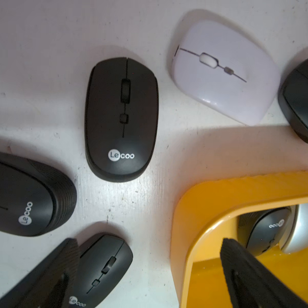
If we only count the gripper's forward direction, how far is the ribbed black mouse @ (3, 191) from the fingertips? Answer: 39 millimetres.
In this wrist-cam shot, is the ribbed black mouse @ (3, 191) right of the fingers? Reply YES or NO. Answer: NO.
